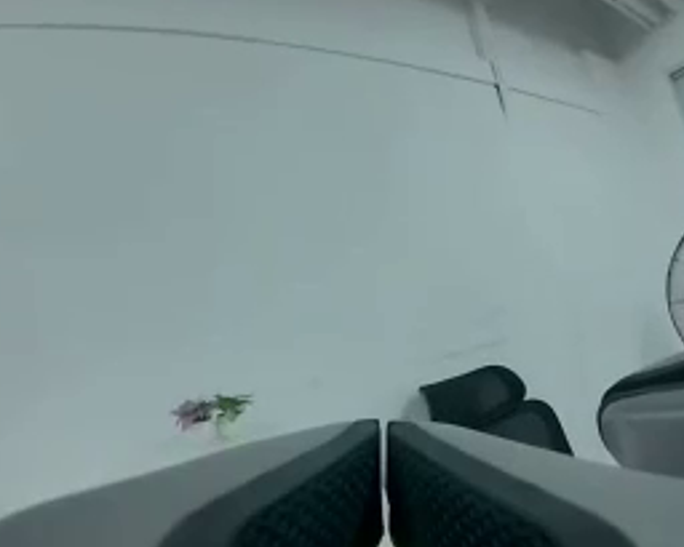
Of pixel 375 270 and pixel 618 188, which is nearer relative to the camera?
pixel 375 270

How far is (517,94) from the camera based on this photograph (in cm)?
169.5

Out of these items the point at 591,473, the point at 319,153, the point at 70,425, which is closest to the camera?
the point at 591,473

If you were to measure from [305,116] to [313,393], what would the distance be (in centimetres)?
86.7

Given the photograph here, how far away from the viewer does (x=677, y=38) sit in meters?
1.819

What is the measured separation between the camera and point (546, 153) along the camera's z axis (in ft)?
5.577

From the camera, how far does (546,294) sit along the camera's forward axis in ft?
5.031

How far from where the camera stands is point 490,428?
1147 millimetres

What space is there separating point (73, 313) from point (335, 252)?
2.404 feet

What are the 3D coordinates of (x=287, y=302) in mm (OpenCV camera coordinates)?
(-154, 84, 1140)

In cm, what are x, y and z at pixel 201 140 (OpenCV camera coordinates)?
(-41.8, -38.5, 112.4)

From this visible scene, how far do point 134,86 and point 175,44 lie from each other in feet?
0.676

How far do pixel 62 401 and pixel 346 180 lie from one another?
1.009 meters

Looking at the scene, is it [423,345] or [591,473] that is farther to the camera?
[423,345]

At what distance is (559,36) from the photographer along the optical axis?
199.3 centimetres

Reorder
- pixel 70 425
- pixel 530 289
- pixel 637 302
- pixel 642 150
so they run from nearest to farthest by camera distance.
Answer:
1. pixel 70 425
2. pixel 530 289
3. pixel 637 302
4. pixel 642 150

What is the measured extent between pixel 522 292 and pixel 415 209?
1.815ft

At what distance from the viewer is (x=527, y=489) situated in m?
0.067

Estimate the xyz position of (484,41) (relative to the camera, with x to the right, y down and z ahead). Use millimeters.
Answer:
(685, -1128, 1686)

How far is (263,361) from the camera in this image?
1.088m

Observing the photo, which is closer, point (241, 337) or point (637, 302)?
point (241, 337)

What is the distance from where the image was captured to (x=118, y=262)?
3.253ft

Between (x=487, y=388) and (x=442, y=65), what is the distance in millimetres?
1306
